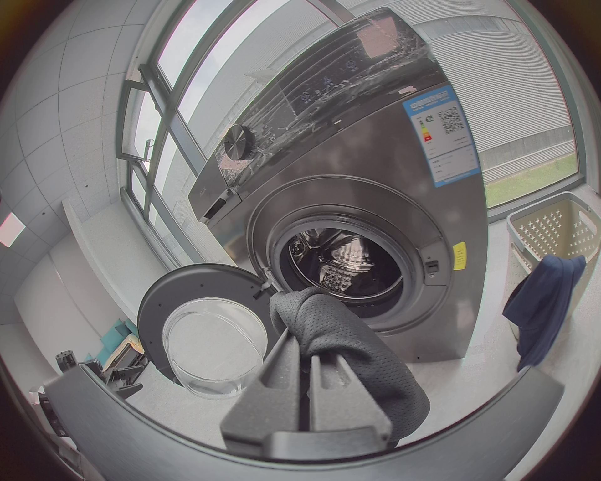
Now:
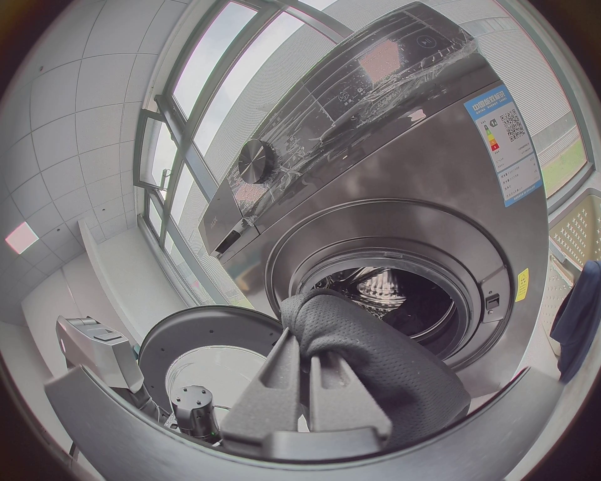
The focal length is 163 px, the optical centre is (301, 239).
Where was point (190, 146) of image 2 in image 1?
[174, 115]
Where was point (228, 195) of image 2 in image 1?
[215, 168]
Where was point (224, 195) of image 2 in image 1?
[212, 168]
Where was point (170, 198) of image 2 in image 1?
[154, 169]
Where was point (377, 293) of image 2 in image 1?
[350, 260]
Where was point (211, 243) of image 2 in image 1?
[199, 210]
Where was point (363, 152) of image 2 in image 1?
[320, 139]
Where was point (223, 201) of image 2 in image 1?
[210, 173]
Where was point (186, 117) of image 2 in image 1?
[171, 86]
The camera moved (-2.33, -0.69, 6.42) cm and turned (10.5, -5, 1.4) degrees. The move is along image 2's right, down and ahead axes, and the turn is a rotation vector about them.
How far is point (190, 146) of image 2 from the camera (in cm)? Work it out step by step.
Same point in image 1: (174, 115)
Lens distortion: too large to triangulate
Estimated depth ≈ 130.7 cm
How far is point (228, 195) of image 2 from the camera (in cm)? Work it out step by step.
Same point in image 1: (215, 168)
Lens distortion: too large to triangulate
Estimated depth ≈ 26.5 cm
